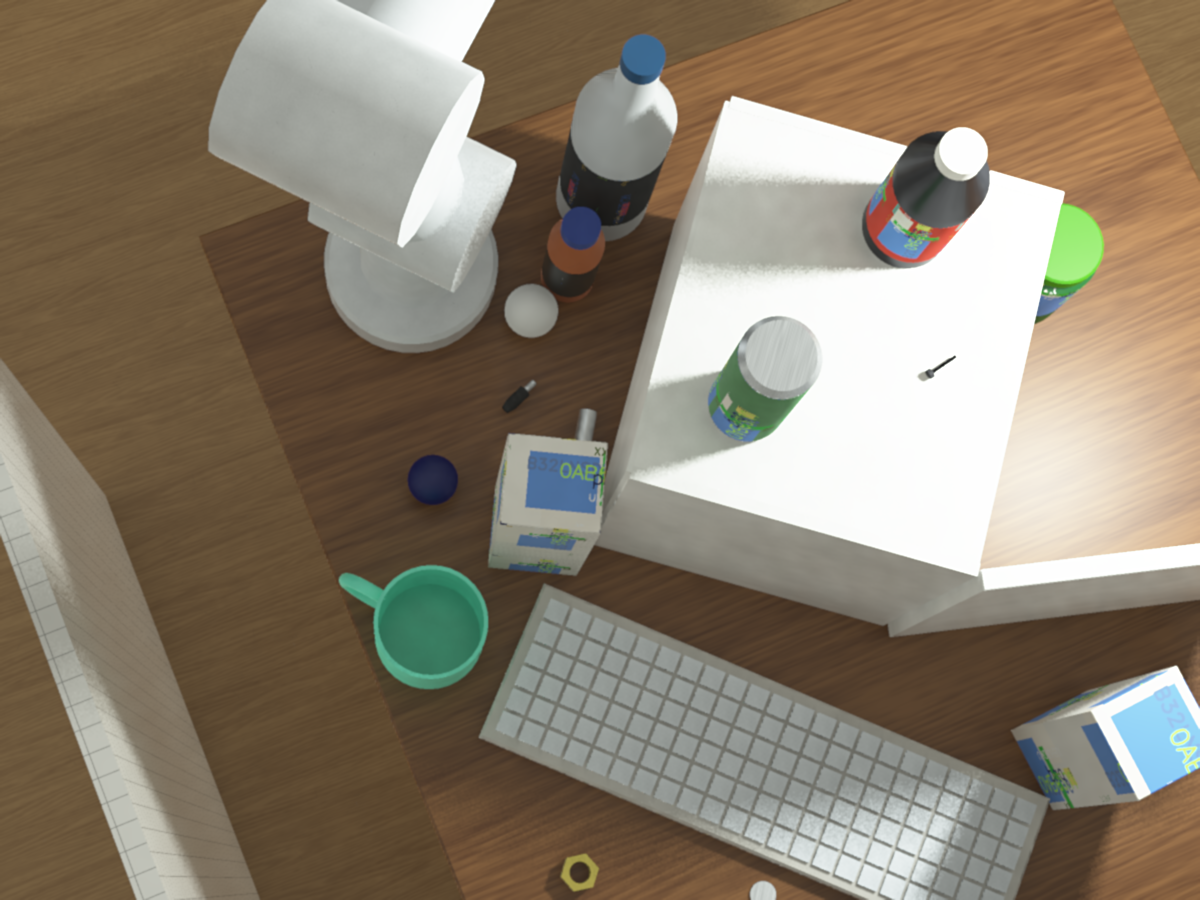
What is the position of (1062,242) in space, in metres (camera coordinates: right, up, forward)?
(0.360, 0.162, 1.603)

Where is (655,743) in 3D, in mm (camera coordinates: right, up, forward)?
(43, -228, 1598)

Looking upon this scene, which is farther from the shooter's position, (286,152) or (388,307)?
(388,307)

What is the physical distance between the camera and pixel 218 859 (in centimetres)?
200.0

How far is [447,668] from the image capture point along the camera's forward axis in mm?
1608

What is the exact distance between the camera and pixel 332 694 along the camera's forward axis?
2403mm

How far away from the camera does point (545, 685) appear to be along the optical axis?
1.599 meters

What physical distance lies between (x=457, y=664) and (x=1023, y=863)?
46.9 centimetres

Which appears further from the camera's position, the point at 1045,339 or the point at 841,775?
the point at 1045,339

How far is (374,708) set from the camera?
2404 mm

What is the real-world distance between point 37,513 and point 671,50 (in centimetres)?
127.3

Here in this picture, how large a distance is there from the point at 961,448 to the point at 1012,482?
302 millimetres

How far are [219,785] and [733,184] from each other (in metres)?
1.225

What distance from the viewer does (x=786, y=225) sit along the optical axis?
142.1 centimetres

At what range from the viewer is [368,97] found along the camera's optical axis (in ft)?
3.523

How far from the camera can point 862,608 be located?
1.604 metres

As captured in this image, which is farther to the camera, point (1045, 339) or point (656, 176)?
point (1045, 339)
